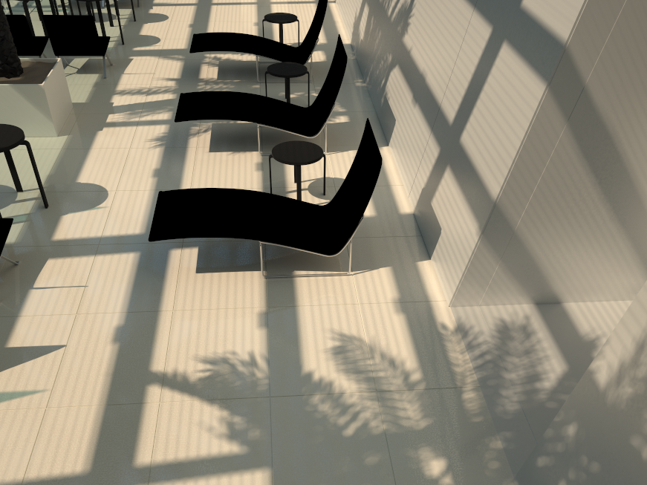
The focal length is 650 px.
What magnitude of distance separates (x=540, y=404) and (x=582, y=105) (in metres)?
2.21

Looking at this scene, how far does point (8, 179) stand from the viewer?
776 cm

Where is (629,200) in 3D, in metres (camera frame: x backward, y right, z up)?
(-5.39, 2.49, 0.34)

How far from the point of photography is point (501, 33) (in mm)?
5826

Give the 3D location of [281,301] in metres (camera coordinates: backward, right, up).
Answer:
(-5.85, -0.37, -0.53)

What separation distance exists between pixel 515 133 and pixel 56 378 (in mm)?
4011

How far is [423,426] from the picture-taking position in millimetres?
4563

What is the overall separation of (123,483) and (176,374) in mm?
1079

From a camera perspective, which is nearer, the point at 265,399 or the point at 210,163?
the point at 265,399

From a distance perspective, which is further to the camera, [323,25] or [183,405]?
[323,25]

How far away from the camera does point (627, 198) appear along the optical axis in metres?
5.38

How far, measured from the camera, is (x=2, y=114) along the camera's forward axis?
859cm

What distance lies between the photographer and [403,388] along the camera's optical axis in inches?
193

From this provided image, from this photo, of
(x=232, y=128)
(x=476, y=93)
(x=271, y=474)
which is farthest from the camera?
(x=232, y=128)

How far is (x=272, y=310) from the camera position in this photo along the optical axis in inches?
226

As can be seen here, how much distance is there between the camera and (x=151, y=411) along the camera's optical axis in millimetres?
4667

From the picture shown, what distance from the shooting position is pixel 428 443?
14.5ft

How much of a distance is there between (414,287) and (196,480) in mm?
2826

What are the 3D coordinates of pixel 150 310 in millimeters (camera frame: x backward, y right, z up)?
(-5706, -1516, -599)

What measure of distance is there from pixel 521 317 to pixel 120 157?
524 centimetres

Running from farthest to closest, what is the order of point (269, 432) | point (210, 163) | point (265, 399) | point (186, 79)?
point (186, 79) → point (210, 163) → point (265, 399) → point (269, 432)

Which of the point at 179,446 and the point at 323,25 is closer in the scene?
the point at 179,446

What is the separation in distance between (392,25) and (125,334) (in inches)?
242
